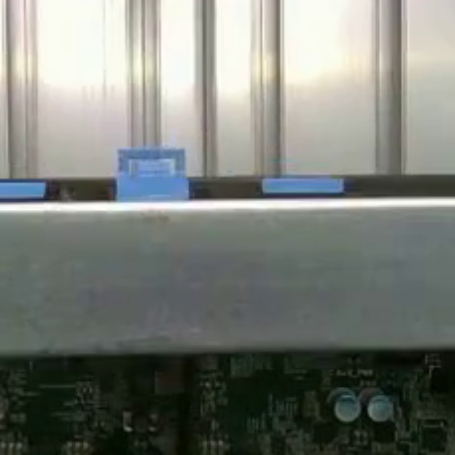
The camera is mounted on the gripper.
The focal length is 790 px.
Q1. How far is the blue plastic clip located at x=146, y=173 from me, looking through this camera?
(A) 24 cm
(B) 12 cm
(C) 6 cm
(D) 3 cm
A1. (B) 12 cm

